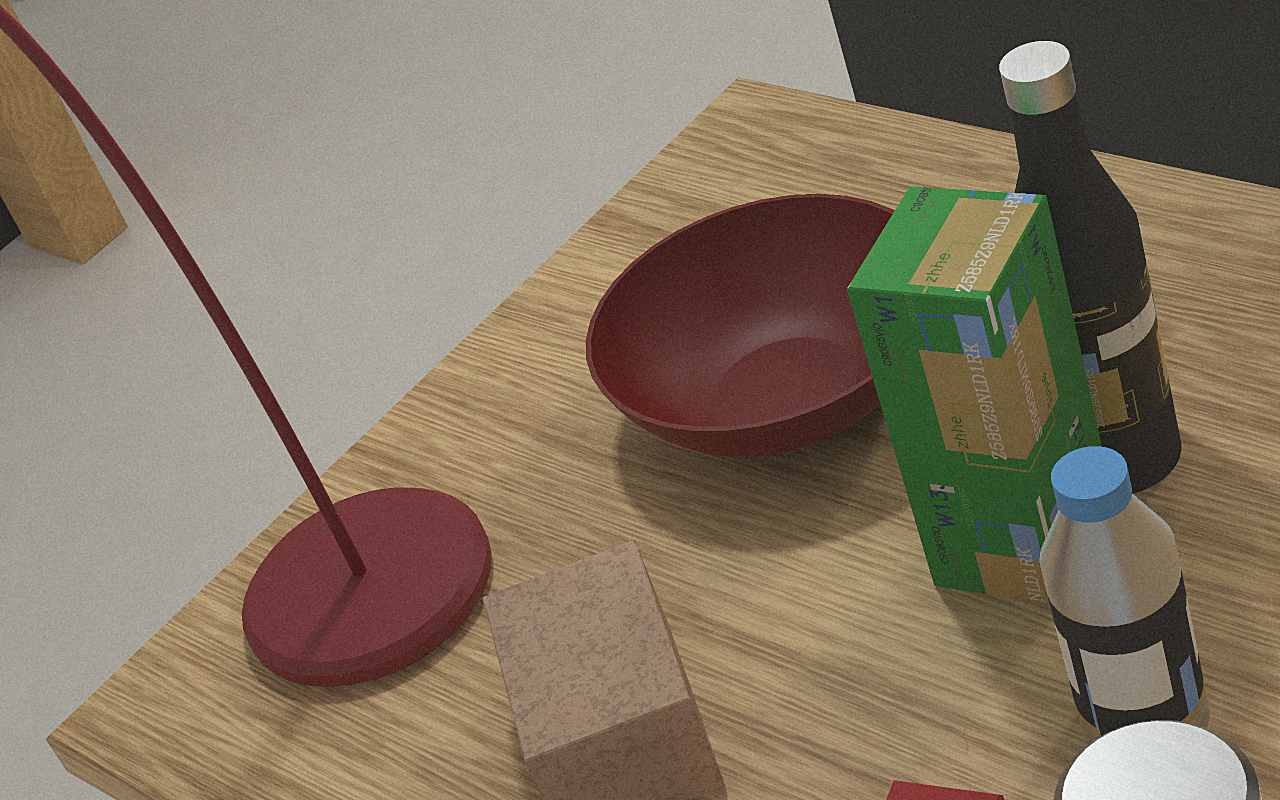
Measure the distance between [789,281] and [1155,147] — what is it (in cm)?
30.8

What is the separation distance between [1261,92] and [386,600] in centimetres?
59.6

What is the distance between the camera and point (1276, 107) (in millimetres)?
1390

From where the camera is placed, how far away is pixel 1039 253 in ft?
3.352

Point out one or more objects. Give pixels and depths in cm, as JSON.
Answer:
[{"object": "box", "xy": [975, 378], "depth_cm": 101.3}]

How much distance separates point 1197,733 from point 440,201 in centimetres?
197.5

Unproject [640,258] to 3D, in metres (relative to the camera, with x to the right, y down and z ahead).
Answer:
(0.000, -0.077, 1.290)

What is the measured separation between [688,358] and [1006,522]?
272 millimetres

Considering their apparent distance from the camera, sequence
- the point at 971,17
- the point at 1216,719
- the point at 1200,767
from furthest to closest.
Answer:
the point at 971,17, the point at 1216,719, the point at 1200,767

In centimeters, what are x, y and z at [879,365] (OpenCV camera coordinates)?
(10.4, -1.5, 103.5)

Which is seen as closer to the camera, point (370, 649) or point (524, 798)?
point (524, 798)

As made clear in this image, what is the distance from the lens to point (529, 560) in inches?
48.08

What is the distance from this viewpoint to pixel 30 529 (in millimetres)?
2515

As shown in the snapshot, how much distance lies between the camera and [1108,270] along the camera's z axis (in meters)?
1.052

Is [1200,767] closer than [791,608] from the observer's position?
Yes

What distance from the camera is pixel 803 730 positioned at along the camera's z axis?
1081 millimetres

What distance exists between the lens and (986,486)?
41.66 inches

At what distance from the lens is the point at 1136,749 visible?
87.7cm
